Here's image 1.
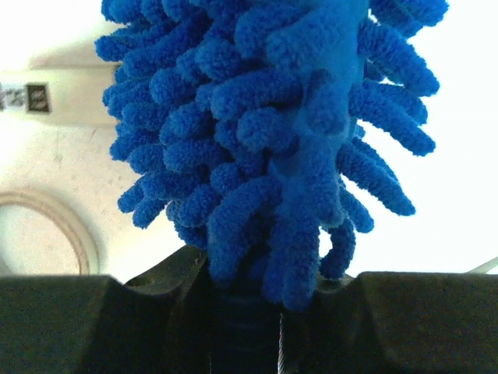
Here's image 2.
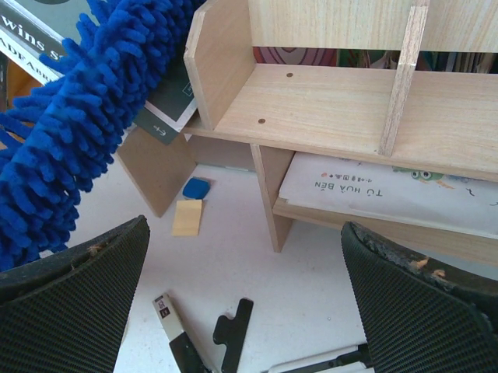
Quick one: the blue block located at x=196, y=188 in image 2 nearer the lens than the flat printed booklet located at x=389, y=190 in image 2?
No

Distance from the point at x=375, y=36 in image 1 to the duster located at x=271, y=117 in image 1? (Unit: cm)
The distance separating the duster located at x=271, y=117 in image 1 and the point at x=375, y=36 in image 1 is roughly 3.1 centimetres.

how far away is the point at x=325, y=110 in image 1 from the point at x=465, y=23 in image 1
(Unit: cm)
Measured in 3D, the distance from the point at x=465, y=23 in image 1 to the point at x=325, y=110 in image 1 is 12.0 centimetres.

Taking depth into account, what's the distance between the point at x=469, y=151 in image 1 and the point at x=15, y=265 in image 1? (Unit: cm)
Measured point to point, the point at x=469, y=151 in image 1 and the point at x=15, y=265 in image 1 are 30.2 centimetres apart.

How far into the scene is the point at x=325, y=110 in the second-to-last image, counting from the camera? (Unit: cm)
The depth of the point at x=325, y=110 in the second-to-last image is 6.4 centimetres.

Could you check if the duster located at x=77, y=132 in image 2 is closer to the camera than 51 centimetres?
Yes

